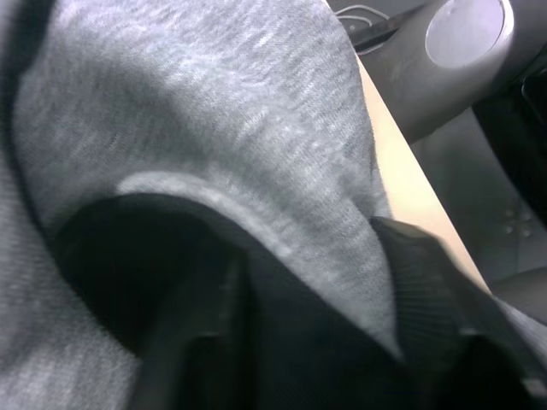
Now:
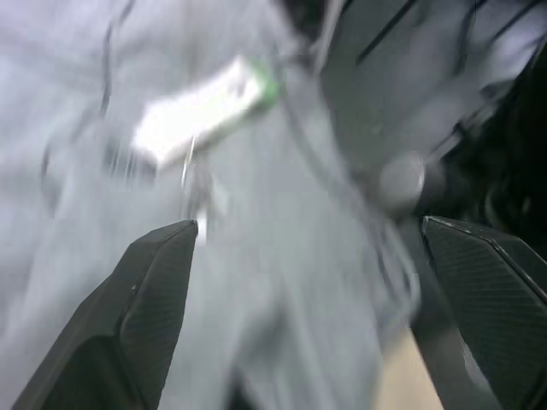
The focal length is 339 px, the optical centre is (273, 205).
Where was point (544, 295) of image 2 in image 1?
on the gripper
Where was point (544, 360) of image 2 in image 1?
on the gripper
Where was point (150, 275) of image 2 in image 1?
on the gripper
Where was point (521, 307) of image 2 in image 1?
on the gripper
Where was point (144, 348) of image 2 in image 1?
on the gripper
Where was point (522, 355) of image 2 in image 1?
on the gripper
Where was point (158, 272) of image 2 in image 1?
on the gripper
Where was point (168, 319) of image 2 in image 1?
on the gripper
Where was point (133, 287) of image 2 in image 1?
on the gripper
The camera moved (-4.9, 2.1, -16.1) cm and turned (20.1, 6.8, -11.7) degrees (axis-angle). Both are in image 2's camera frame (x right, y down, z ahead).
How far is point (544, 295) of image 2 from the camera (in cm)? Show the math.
In image 1: it moves with the camera, so can't triangulate
Depth by eye ≈ 6.1 cm
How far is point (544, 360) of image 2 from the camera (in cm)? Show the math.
In image 1: it moves with the camera, so can't triangulate
Depth by eye ≈ 6.0 cm
